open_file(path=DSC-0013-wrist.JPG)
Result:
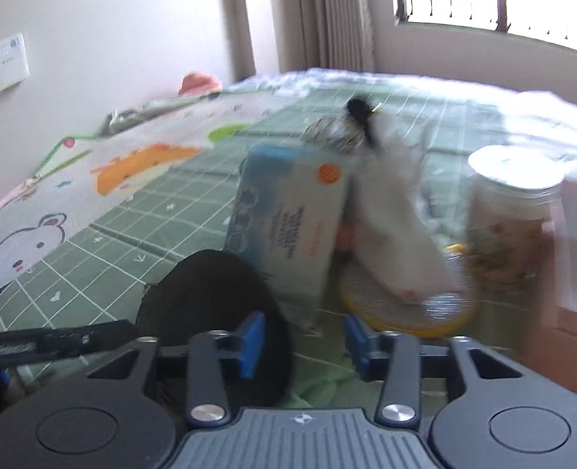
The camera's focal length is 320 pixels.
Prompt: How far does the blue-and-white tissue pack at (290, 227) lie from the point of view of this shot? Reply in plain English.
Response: From where the picture was taken, the blue-and-white tissue pack at (290, 227) is about 23.9 cm away.

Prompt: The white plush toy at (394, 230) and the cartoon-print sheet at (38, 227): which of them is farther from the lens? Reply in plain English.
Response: Of the two, the white plush toy at (394, 230) and the cartoon-print sheet at (38, 227), the farther is the cartoon-print sheet.

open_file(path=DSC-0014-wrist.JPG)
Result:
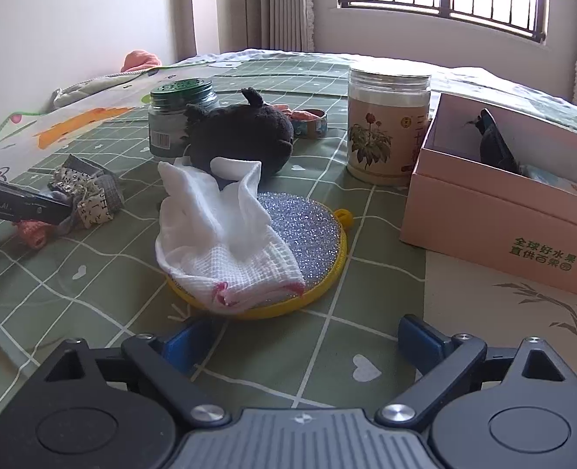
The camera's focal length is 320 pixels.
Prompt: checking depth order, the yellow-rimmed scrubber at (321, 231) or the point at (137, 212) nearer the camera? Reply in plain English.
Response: The nearer to the camera, of the yellow-rimmed scrubber at (321, 231) and the point at (137, 212), is the yellow-rimmed scrubber at (321, 231).

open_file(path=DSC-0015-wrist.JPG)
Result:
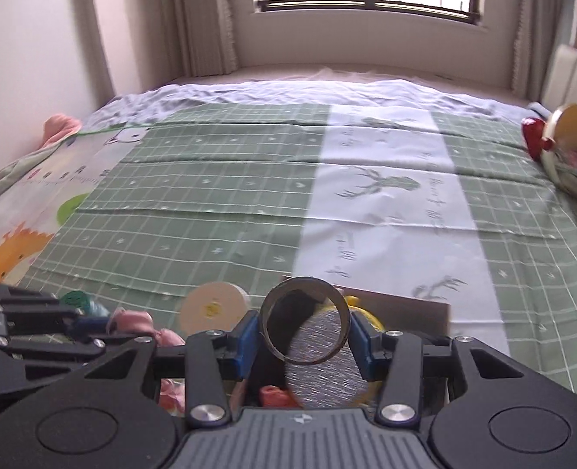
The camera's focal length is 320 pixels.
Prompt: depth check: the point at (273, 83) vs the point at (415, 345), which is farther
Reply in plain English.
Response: Looking at the point at (273, 83) and the point at (415, 345), the one further back is the point at (273, 83).

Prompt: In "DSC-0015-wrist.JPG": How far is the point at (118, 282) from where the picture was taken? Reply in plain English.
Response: The estimated depth of the point at (118, 282) from the camera is 46.7 cm.

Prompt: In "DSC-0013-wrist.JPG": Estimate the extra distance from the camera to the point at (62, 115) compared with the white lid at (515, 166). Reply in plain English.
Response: The range offset of the point at (62, 115) beyond the white lid at (515, 166) is 67.8 cm.

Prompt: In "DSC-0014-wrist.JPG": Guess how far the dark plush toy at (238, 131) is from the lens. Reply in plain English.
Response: The distance between the lens and the dark plush toy at (238, 131) is 24.6 cm.

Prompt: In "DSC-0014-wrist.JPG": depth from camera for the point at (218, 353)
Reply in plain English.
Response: Measured from the camera, the point at (218, 353) is 14.5 cm away.

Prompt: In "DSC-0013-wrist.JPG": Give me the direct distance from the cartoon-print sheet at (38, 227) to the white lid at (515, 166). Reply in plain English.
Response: In the real scene, the cartoon-print sheet at (38, 227) and the white lid at (515, 166) are separated by 64.3 cm, point to point.

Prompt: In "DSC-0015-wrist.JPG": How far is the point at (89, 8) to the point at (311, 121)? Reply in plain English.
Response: The point at (89, 8) and the point at (311, 121) sit about 134.3 cm from each other.

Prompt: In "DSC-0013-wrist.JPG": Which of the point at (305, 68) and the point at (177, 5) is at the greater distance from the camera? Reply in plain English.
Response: Of the point at (305, 68) and the point at (177, 5), the one with the larger depth is the point at (305, 68).

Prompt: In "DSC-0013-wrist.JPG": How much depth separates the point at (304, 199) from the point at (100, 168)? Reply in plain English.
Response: The depth offset of the point at (100, 168) relative to the point at (304, 199) is 38.7 cm.

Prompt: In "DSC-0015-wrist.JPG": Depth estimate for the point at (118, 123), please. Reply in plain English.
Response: Looking through the camera, the point at (118, 123) is about 102.1 cm away.

